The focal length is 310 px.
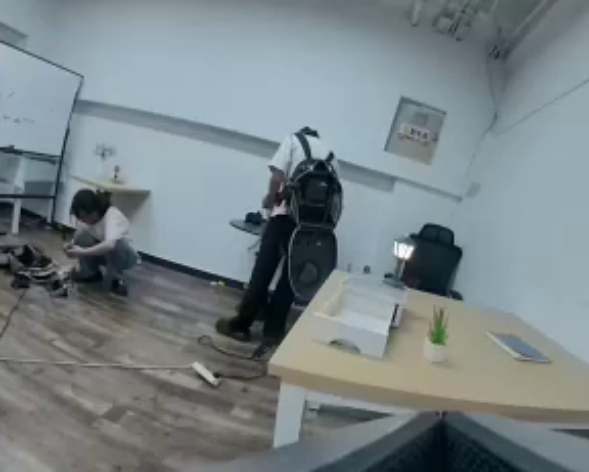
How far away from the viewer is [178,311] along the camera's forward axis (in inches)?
97.75

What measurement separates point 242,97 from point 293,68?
0.556 m

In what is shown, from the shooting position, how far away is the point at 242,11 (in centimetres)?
302.7

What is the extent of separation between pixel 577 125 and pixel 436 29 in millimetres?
2032

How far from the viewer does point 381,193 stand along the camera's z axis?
281.7 cm

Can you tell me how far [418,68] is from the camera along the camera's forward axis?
2610mm

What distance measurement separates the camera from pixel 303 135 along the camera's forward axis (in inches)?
85.47

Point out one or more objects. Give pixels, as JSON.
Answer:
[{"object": "box", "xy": [360, 321]}]

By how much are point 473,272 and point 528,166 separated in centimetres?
93.4

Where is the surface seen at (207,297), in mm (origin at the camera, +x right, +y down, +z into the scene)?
(-784, 528, 2902)

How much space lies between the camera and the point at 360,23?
8.976 ft

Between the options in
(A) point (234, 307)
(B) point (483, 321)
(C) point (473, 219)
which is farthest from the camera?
(A) point (234, 307)

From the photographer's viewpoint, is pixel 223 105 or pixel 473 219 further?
pixel 223 105

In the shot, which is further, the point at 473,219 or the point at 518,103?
the point at 473,219

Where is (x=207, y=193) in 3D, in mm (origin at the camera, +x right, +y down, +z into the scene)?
(-869, -421, 3287)

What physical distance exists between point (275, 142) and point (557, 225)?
2.516 meters

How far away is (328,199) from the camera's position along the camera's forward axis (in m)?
1.992

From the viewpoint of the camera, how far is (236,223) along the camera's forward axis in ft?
8.537
